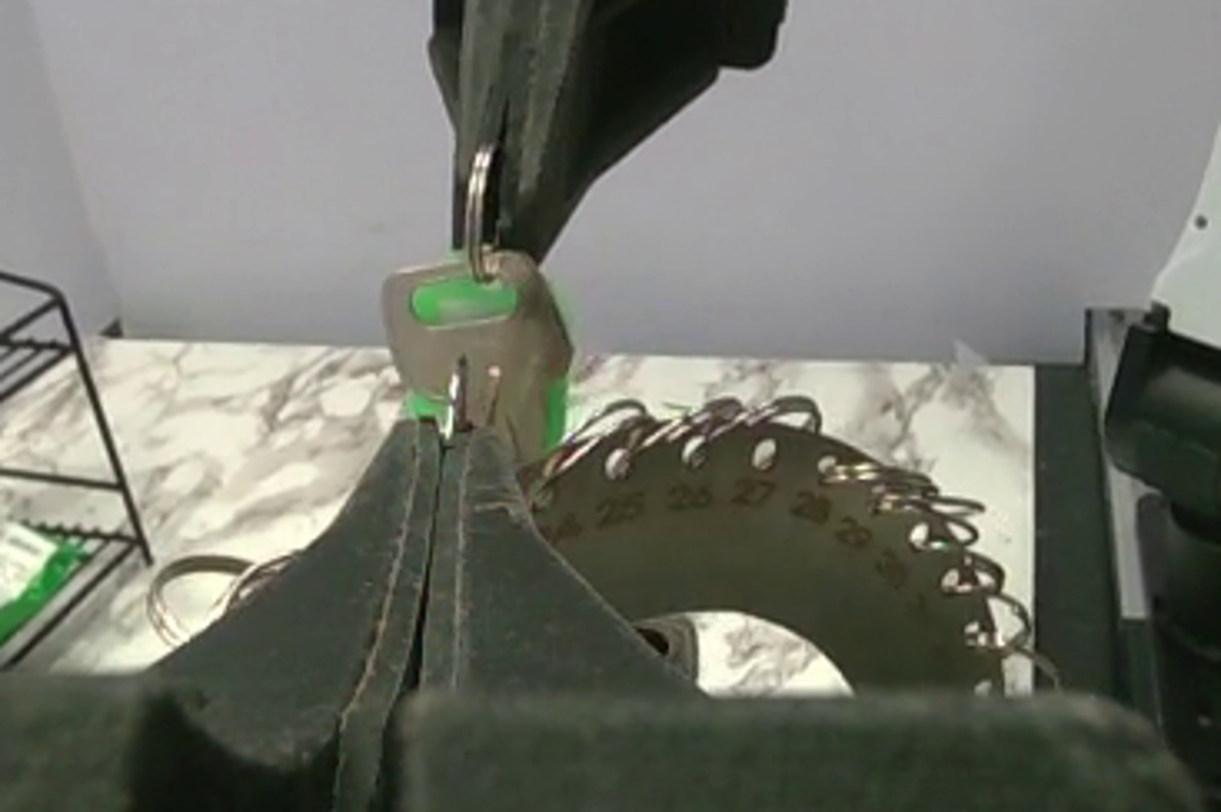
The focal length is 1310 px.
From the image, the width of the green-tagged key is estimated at 2.2 cm.
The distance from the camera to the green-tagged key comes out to 16.6 cm.
